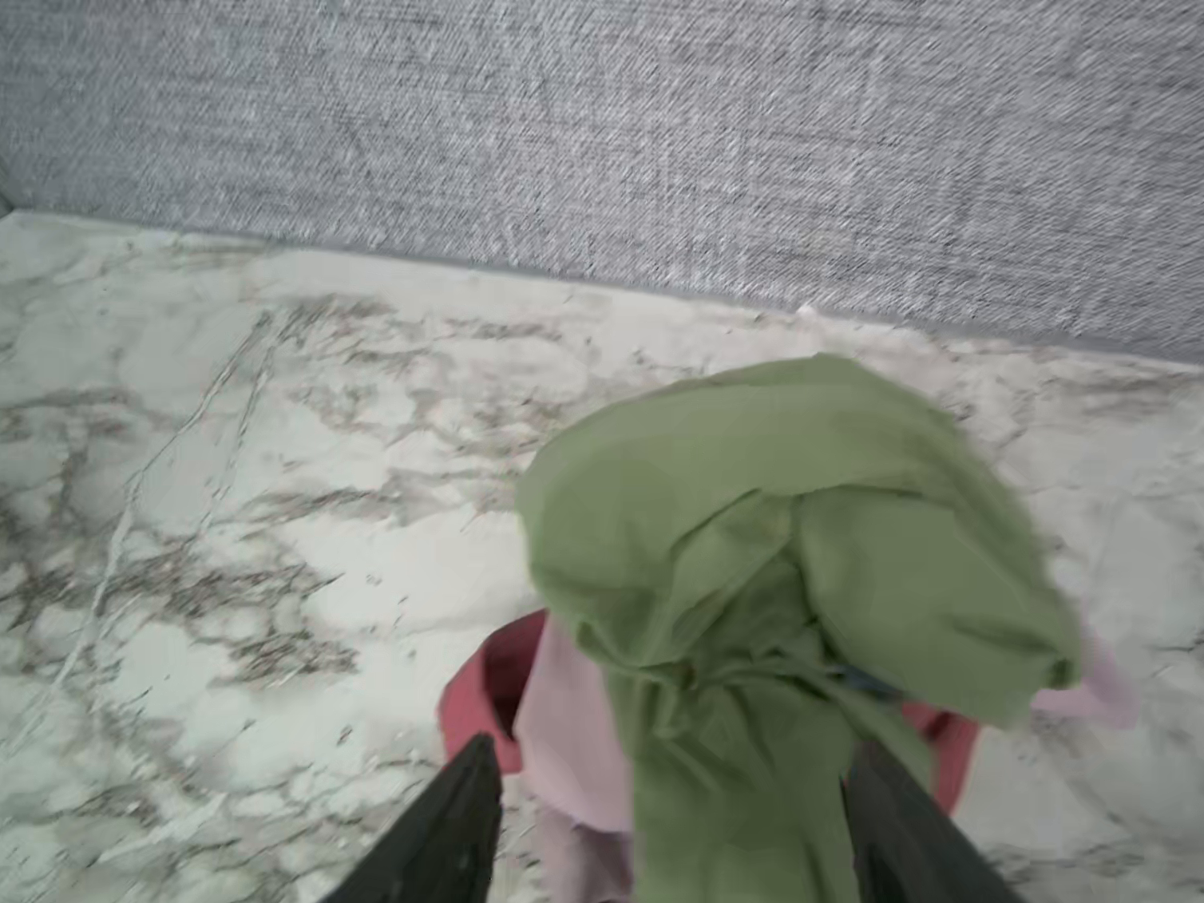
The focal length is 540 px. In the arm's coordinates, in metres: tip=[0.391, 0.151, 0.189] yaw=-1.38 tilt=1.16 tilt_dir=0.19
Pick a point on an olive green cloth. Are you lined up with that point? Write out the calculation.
Olive green cloth: pixel (770, 520)
Going straight down, the gripper lands at: (672, 849)
Gap right in the picture ≈ 0.036 m
Gap up in the picture ≈ 0.085 m
Picture right, in the arm's axes = (cos(yaw), sin(yaw)) = (cos(-1.38), sin(-1.38)) = (0.190, -0.982)
Picture up, in the arm's axes = (-sin(yaw), cos(yaw)) = (0.982, 0.190)
Move = gap right × picture right + gap up × picture up = 0.036 × (0.190, -0.982) + 0.085 × (0.982, 0.190) = (0.090, -0.019) m
Goal = tip + move = (0.391, 0.151) + (0.090, -0.019) = (0.481, 0.132) m
Distance to move = √(0.090² + (-0.019)²) = 0.092 m
Lined up (within 0.02 m)? 0.092 ≥ 0.02, so no
